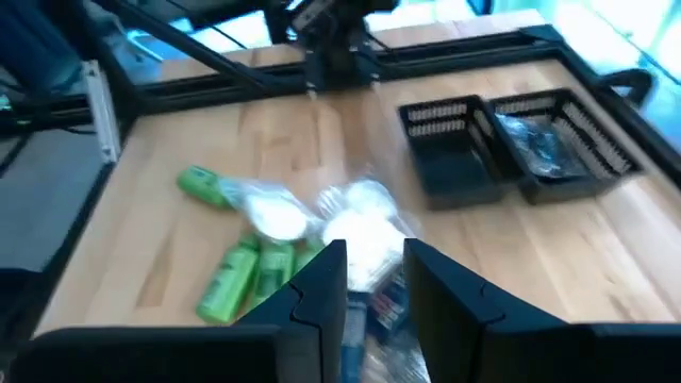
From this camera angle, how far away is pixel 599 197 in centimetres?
39.6

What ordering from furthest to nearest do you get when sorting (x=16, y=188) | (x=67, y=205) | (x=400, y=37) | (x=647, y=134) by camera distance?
1. (x=16, y=188)
2. (x=400, y=37)
3. (x=67, y=205)
4. (x=647, y=134)

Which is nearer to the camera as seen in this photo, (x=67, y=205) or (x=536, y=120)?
(x=536, y=120)

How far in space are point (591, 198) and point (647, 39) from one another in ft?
7.690

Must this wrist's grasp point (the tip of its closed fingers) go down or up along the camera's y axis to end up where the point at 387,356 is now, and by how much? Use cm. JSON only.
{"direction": "down", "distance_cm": 12.7}

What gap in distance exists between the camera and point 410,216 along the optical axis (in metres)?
0.406

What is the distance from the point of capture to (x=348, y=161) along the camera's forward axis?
1.552ft

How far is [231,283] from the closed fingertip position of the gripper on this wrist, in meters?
0.280

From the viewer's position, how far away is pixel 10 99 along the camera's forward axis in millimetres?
603

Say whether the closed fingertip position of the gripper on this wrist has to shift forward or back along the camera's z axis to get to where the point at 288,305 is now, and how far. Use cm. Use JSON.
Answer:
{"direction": "back", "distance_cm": 4.6}

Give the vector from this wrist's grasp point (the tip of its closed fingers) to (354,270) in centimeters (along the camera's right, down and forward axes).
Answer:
(-0.4, 6.1, 23.8)

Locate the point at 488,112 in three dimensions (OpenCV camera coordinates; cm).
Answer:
(17.4, -9.8, 42.5)

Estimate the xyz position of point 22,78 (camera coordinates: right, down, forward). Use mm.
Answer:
(-2062, -716, 2170)

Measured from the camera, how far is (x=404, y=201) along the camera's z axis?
42.0cm

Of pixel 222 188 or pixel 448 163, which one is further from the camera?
pixel 448 163

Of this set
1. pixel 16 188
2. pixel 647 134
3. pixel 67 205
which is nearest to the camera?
pixel 647 134

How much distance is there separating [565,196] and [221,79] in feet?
1.802

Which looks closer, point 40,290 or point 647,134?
point 40,290

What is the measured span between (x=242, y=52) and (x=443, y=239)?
55.2 centimetres

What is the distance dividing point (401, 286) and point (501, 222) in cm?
14.6

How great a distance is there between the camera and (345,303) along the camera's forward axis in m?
0.093

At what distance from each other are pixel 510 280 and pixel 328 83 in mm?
399

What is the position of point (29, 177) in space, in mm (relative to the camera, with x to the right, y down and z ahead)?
(-1583, -70, 1697)

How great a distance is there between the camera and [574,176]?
395mm

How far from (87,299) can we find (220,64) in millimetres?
365

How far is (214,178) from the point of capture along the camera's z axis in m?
0.444

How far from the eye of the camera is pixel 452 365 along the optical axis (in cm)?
7.0
